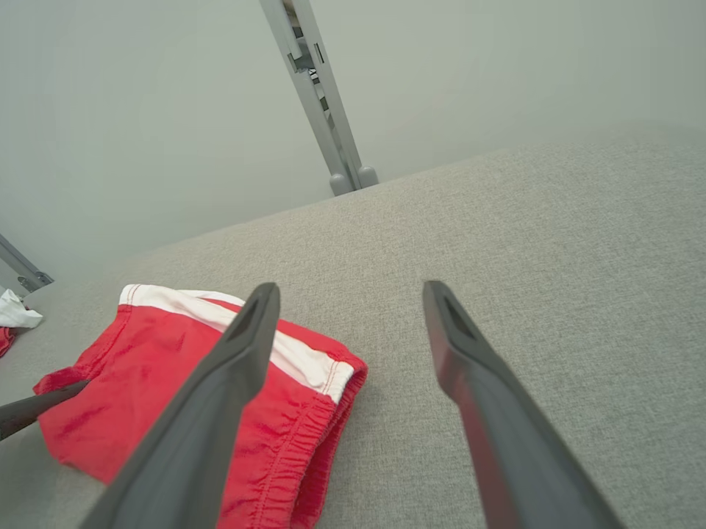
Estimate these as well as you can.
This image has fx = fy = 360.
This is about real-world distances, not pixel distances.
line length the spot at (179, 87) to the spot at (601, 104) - 33.7 inches
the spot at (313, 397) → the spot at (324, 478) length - 1.8 inches
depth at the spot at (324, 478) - 8.3 inches
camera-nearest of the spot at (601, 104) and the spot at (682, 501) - the spot at (682, 501)
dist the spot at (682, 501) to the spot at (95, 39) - 39.3 inches
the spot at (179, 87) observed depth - 28.8 inches
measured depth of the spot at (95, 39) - 26.4 inches
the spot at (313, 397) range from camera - 8.6 inches
